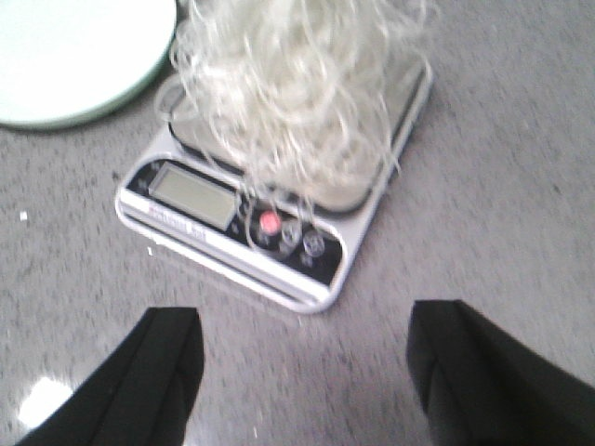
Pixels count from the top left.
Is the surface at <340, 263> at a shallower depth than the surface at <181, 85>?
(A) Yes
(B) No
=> (A)
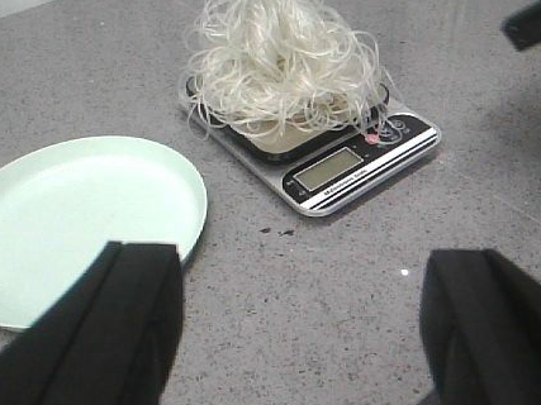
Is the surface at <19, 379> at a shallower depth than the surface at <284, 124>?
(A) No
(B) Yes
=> (B)
